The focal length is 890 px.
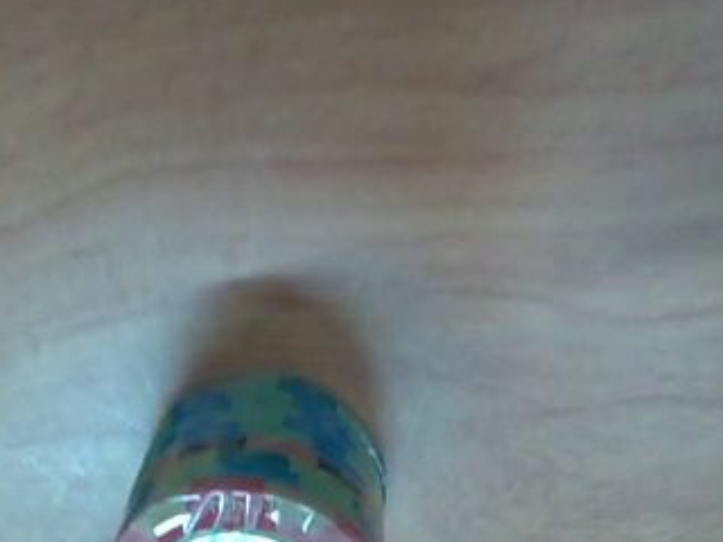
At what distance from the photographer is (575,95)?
12.7 centimetres

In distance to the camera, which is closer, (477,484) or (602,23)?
(602,23)

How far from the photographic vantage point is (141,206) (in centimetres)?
13.1

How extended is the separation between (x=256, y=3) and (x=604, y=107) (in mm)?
50

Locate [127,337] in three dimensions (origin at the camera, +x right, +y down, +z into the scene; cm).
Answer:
(-3.8, 1.1, 13.9)

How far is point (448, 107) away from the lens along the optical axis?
0.127 meters

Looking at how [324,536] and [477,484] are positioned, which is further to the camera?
[477,484]

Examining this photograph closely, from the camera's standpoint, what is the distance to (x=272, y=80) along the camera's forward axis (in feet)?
0.411

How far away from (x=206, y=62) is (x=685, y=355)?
0.274ft

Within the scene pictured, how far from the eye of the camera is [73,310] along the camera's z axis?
0.449 feet

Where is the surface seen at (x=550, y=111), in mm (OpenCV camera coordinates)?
(25, -22, 128)

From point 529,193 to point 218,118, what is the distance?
0.046 m

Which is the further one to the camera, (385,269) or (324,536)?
(385,269)

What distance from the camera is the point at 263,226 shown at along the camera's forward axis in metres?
0.133

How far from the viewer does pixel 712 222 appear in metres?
0.134

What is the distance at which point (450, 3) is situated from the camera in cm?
12.2

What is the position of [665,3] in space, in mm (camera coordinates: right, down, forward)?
(39, -35, 123)

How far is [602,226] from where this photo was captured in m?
0.134

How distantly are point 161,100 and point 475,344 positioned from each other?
0.060m

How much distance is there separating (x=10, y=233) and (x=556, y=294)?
8.4 centimetres
